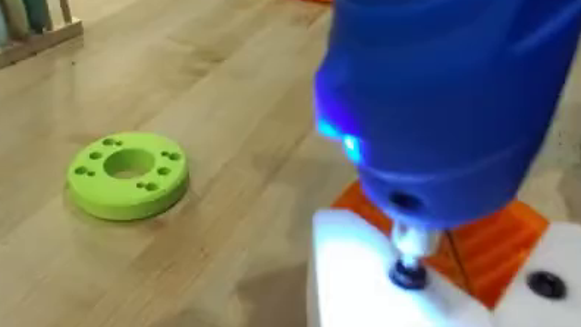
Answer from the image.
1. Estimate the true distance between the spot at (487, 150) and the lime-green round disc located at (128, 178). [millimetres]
Roughly 349 mm
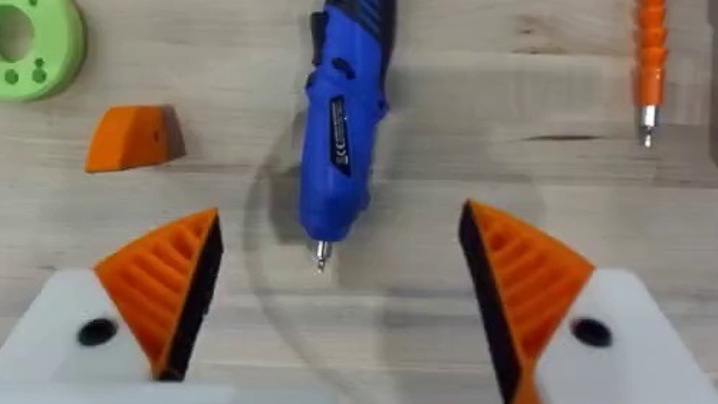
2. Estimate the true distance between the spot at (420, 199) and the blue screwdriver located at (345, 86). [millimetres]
Roughly 103 mm
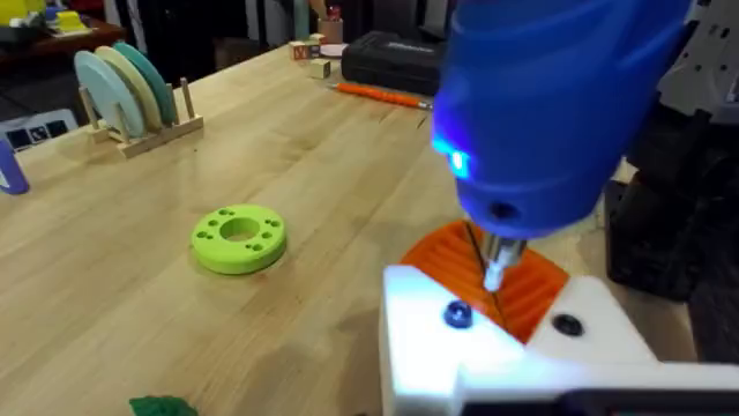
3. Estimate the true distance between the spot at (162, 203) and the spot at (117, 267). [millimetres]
Roughly 102 mm
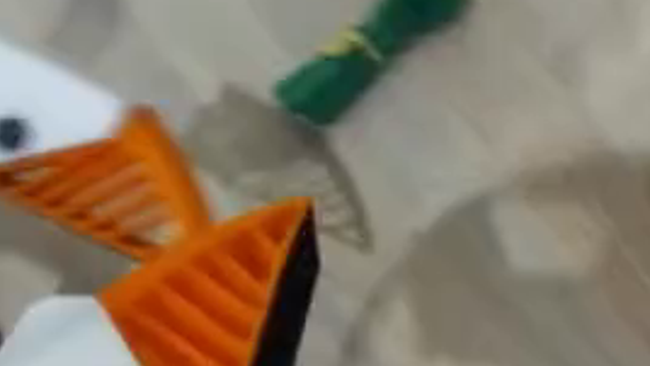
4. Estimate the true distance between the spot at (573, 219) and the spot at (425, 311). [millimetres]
Roughly 82 mm
